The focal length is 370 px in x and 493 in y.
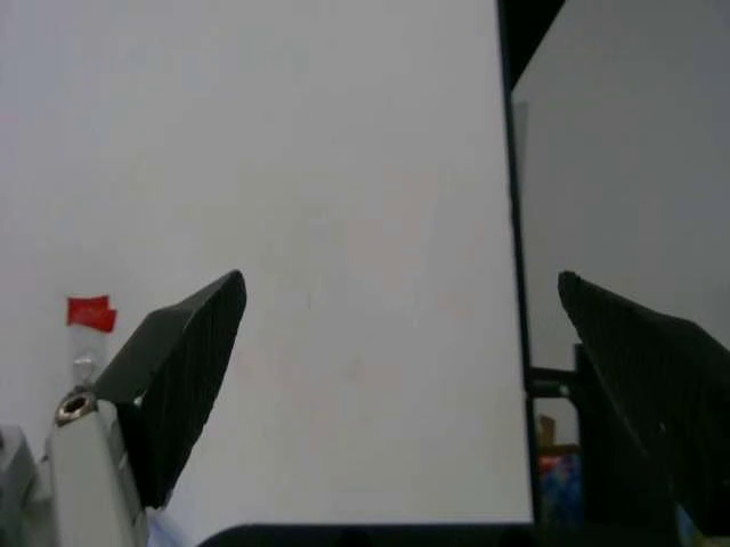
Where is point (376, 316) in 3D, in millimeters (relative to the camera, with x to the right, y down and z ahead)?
(19, 35, 434)

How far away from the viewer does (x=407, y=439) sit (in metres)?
0.422

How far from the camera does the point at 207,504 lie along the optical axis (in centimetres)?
41.1

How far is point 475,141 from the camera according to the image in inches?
17.92

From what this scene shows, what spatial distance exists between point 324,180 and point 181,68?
21.7 centimetres

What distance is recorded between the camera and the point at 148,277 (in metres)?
0.437

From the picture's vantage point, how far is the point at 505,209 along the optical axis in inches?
17.61

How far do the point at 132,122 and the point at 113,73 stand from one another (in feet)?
0.195

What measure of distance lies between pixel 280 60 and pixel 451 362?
0.353m

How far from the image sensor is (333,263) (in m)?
0.440

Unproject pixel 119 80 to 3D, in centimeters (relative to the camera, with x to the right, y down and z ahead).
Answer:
(-31.0, -18.9, 46.8)

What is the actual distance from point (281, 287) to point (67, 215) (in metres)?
0.272

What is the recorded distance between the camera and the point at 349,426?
422mm

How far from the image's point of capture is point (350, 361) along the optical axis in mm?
429

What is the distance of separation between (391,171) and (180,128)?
26.7cm

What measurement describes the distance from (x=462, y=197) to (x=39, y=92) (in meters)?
0.545

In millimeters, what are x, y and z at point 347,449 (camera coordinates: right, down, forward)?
(-16, 147, 419)

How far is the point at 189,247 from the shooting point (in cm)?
44.1
